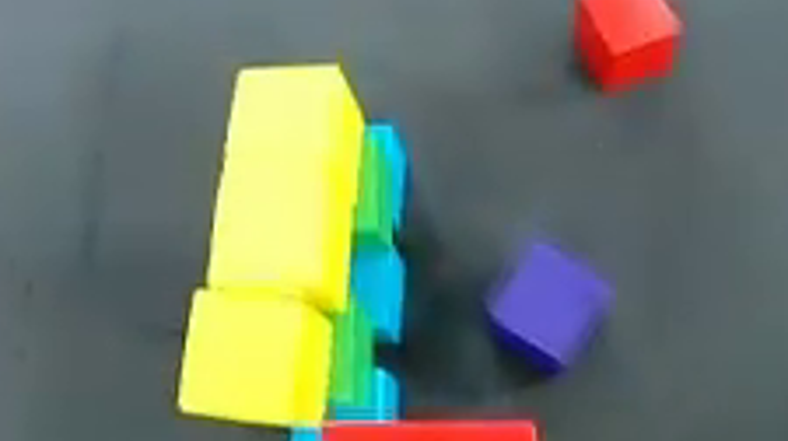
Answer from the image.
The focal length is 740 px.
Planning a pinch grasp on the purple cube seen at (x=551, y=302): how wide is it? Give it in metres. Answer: Approximately 0.032 metres
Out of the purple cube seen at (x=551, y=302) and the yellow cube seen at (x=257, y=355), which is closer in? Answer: The yellow cube
